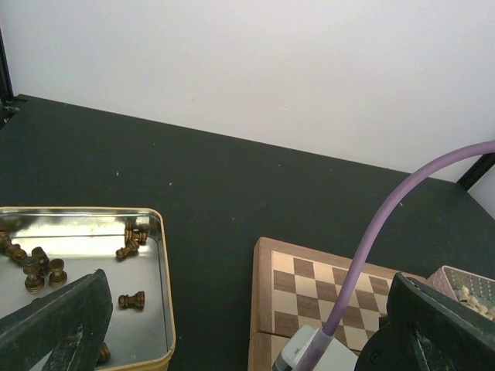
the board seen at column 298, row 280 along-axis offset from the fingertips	243mm
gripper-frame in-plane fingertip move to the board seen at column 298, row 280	right by 62mm; down by 217mm
